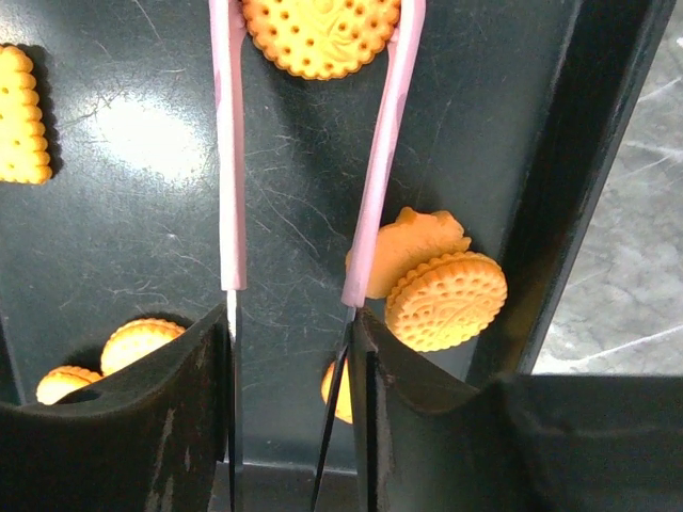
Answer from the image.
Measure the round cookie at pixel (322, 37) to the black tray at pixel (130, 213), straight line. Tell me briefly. Looks like 4.0 inches.
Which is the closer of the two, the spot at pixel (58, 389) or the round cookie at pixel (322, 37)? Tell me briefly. The nearer one is the round cookie at pixel (322, 37).
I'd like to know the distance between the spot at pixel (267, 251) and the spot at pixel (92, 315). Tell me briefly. Around 3.4 inches.
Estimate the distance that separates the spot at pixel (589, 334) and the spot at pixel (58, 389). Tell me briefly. Close to 9.2 inches.
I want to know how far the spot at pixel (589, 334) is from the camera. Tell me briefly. Approximately 8.3 inches.
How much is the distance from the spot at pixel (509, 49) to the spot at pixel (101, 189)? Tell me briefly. That's roughly 6.1 inches.
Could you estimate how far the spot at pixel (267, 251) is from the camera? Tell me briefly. I'd say 7.4 inches.
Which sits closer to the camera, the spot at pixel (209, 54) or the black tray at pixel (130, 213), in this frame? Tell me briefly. The spot at pixel (209, 54) is the nearer one.
